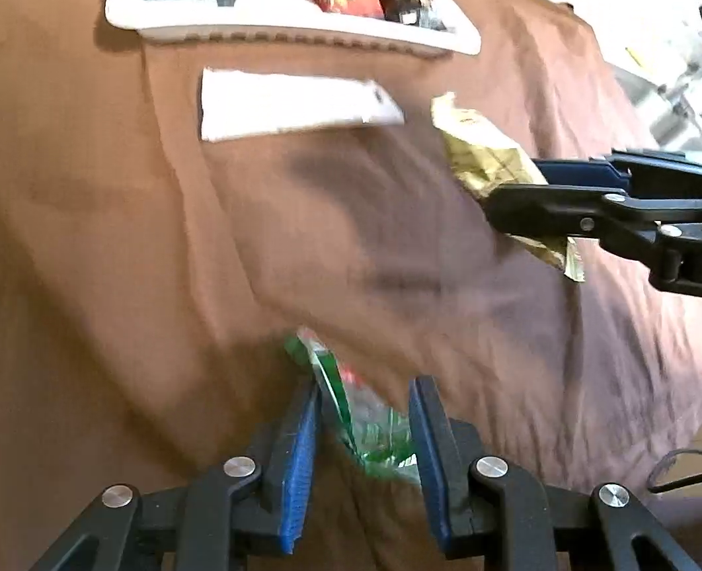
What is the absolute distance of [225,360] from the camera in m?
0.15

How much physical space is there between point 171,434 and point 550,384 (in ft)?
0.64

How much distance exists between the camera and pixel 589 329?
0.774 ft

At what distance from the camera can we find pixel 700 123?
0.73m

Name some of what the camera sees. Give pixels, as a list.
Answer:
- green packet [361, 411]

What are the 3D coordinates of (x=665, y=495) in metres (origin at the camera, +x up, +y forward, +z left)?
(-0.159, 0.212, -0.237)

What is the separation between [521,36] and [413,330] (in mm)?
395

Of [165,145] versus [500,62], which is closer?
[165,145]

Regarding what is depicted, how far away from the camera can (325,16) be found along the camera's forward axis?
227 mm

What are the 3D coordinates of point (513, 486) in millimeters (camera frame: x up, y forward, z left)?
(-38, 66, -30)

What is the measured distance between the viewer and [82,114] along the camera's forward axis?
167 mm

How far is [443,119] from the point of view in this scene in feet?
0.49

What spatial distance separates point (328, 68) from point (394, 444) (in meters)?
0.23

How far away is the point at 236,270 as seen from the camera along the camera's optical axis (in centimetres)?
17.0

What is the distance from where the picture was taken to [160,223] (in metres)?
0.17

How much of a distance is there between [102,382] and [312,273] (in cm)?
10.1

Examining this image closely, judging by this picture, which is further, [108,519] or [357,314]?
[357,314]

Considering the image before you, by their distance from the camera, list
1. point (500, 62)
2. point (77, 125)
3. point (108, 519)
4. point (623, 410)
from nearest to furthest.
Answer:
point (108, 519), point (77, 125), point (623, 410), point (500, 62)
